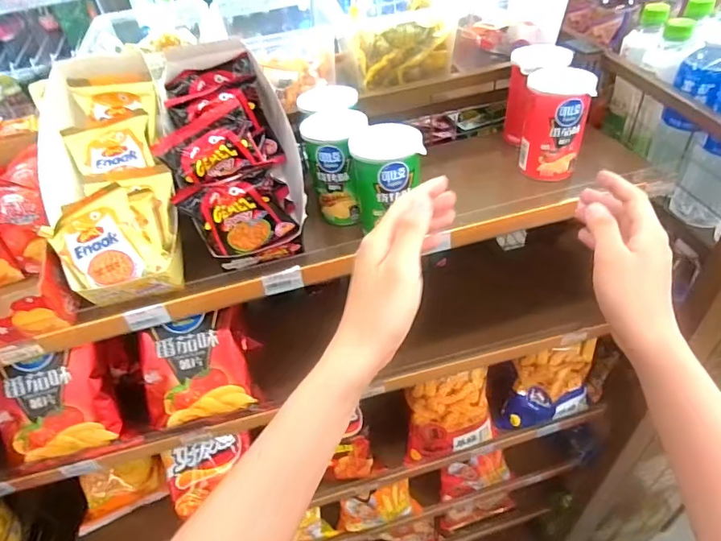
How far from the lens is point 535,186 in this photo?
662mm

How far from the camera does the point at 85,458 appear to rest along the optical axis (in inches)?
25.21

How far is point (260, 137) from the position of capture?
528mm

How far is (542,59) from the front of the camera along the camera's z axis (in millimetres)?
601

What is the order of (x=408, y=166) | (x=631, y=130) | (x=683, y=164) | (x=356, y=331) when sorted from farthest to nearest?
1. (x=631, y=130)
2. (x=683, y=164)
3. (x=408, y=166)
4. (x=356, y=331)

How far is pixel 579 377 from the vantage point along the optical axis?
801mm

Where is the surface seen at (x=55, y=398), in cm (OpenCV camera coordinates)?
(-38.7, 16.3, 60.3)

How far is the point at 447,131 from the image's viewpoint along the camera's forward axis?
2.792 feet

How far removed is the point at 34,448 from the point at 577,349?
0.79 m

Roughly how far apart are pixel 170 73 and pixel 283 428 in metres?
0.42

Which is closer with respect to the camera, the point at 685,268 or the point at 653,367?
the point at 653,367

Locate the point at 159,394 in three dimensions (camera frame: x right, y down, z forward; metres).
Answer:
(-0.263, 0.162, 0.622)

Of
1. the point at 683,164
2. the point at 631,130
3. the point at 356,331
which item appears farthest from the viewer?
the point at 631,130

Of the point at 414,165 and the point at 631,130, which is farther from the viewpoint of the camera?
the point at 631,130

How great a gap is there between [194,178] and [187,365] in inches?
10.19

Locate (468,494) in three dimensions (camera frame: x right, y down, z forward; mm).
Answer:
(223, 461, 977)

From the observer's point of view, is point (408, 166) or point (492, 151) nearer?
point (408, 166)

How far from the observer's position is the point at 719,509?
325 mm

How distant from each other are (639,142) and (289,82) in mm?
501

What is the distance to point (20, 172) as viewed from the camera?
0.55 meters

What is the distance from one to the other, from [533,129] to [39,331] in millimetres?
590

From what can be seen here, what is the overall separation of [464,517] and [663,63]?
1.10 meters

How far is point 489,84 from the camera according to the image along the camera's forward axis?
0.68 metres
